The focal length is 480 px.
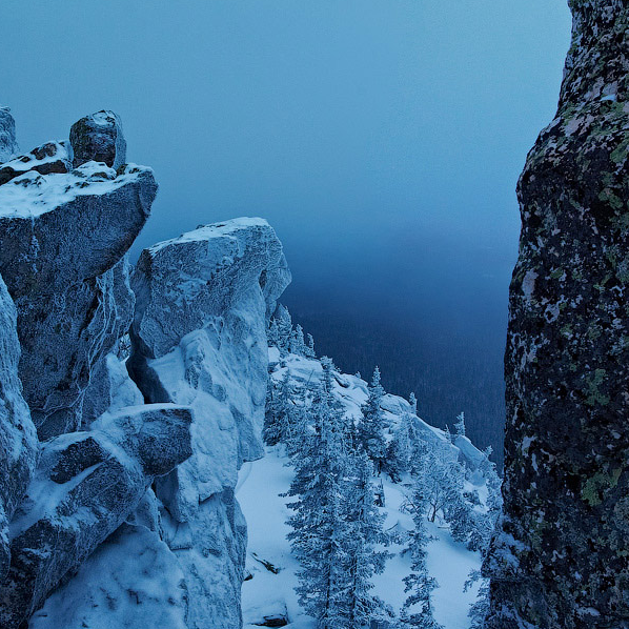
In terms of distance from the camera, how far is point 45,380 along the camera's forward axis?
47.3 ft

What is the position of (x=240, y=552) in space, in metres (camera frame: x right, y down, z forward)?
(-3.70, 11.30, 23.06)

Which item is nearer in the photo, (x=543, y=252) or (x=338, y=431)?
(x=543, y=252)

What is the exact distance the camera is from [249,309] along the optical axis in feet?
127

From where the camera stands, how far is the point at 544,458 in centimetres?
498

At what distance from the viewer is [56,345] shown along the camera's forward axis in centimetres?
1439

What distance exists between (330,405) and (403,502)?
13098 millimetres

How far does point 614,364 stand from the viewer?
4421 mm

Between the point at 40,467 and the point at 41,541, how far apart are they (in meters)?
2.08

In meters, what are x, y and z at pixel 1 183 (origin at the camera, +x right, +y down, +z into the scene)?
(-10.86, -4.53, 15.12)

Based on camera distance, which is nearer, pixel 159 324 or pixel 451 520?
pixel 159 324

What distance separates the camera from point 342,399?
207 ft

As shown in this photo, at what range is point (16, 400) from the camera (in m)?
10.2

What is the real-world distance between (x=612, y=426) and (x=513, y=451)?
3.54ft

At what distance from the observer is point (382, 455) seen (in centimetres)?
5003

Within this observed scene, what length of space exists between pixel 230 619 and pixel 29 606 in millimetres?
9865

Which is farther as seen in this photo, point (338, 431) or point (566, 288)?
point (338, 431)

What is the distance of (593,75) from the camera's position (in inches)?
191

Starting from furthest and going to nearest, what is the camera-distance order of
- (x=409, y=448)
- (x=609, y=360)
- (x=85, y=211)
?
(x=409, y=448) → (x=85, y=211) → (x=609, y=360)

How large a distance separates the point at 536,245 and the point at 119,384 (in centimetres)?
2086

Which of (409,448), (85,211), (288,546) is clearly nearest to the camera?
(85,211)

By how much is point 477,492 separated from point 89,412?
5605cm

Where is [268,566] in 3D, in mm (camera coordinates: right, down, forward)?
(-3149, 15947, 31016)
